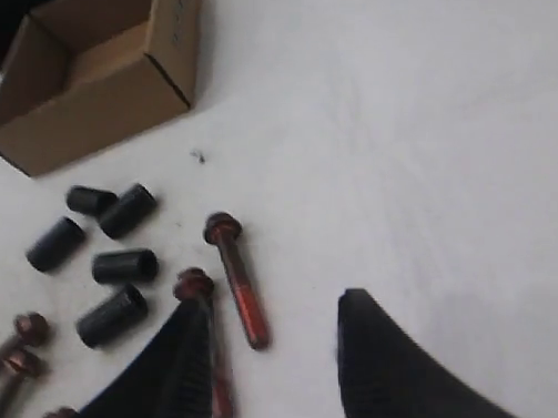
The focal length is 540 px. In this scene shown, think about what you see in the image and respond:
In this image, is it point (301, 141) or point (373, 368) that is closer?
point (373, 368)

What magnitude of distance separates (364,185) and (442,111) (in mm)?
55

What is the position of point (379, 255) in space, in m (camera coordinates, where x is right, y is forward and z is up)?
(0.045, 0.244, -0.021)

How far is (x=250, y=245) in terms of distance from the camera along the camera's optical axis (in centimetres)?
28.0

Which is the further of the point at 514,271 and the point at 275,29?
the point at 275,29

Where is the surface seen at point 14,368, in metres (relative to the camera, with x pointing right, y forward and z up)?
(-0.139, 0.290, -0.084)

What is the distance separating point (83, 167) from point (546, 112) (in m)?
0.297

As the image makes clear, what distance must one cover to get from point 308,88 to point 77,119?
0.160 m

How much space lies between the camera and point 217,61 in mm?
391

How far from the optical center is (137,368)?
0.306 feet

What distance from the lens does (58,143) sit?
38.1 centimetres

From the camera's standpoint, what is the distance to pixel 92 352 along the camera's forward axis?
0.945 feet

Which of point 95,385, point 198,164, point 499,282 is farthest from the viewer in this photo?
point 198,164

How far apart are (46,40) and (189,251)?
29.7 cm

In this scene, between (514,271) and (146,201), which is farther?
(146,201)

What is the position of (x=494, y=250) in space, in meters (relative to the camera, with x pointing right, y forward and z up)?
(0.086, 0.221, -0.016)

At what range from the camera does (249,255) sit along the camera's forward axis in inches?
10.89

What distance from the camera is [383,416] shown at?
0.312 feet

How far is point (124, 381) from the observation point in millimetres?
89

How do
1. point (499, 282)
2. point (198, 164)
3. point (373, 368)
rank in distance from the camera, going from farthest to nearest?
point (198, 164) → point (499, 282) → point (373, 368)

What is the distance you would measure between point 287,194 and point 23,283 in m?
0.183

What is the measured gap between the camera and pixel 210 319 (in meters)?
0.257

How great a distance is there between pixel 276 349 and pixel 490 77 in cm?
16.9
